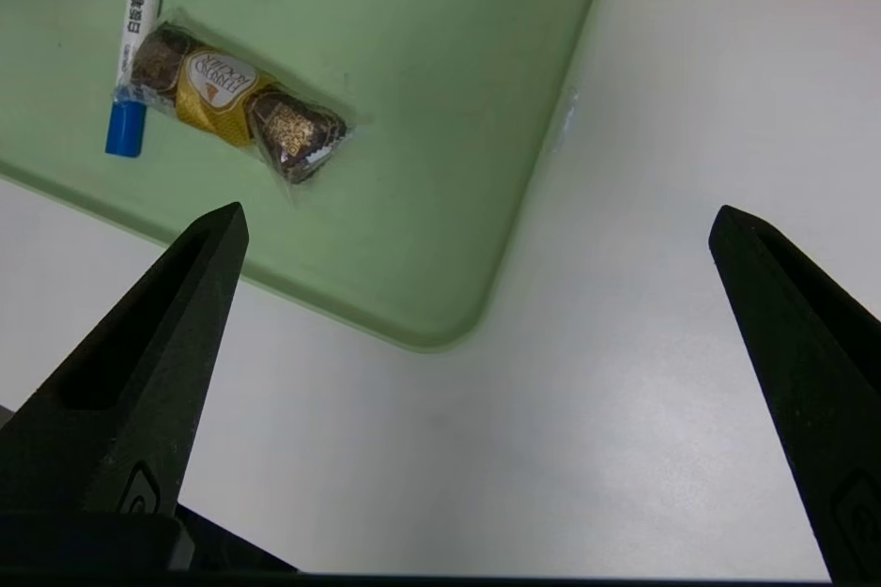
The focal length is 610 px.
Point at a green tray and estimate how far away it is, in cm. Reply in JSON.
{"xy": [416, 7], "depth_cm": 29.8}
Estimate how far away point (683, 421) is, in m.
0.273
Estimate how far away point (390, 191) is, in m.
0.305
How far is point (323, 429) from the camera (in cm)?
32.1
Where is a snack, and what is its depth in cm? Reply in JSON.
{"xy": [191, 81], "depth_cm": 29.4}
